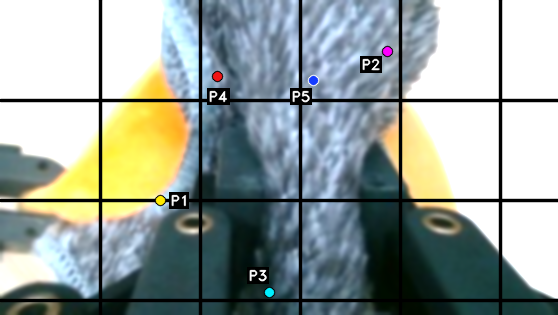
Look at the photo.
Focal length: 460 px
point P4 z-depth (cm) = 9.5
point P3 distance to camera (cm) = 8.0
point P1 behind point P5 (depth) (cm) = 3.2
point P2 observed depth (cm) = 7.8
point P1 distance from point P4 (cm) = 3.5
